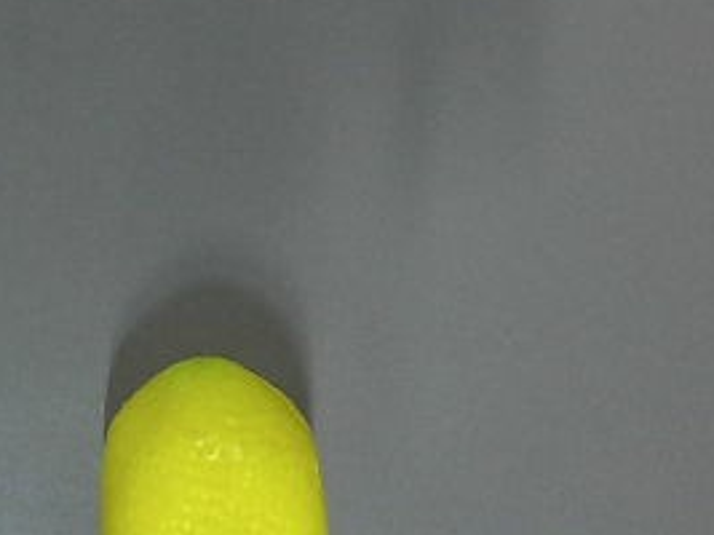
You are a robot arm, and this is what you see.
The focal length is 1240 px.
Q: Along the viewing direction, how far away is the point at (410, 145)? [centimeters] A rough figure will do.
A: Estimated at 32 centimeters.
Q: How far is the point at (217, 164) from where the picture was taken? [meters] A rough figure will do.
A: 0.31 meters from the camera.
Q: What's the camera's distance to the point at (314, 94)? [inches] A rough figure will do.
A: 12 inches, roughly.
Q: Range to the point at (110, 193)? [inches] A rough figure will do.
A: 12 inches from the camera.
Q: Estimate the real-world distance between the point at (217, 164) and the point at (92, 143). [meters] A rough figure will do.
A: Close to 0.03 meters.
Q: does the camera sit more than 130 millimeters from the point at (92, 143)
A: Yes.
